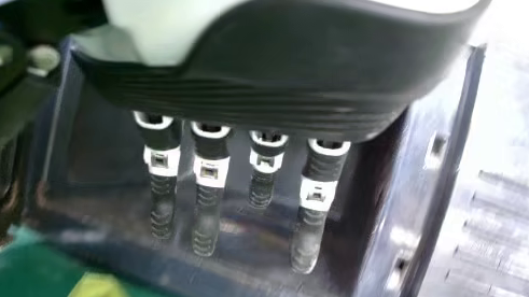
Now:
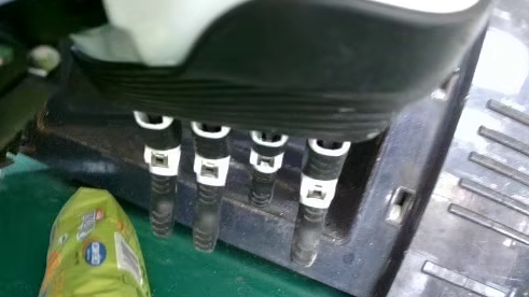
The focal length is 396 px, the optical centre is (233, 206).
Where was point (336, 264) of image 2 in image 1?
out of view
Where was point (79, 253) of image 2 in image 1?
out of view
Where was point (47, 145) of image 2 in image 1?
[49, 218]
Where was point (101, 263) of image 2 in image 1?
out of view
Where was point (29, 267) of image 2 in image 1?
out of view
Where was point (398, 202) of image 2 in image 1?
[397, 268]
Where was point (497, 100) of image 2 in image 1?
[490, 165]
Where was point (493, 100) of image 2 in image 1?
[487, 165]
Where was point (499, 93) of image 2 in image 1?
[492, 157]
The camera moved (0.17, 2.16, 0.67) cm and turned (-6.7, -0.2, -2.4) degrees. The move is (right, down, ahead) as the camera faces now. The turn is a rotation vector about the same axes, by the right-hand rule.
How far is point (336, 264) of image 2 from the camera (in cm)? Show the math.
Match in image 1: out of view, so can't triangulate
Depth by eye: about 29.2 cm
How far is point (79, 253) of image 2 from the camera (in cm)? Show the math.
Match in image 1: out of view, so can't triangulate
Depth by eye: about 16.0 cm
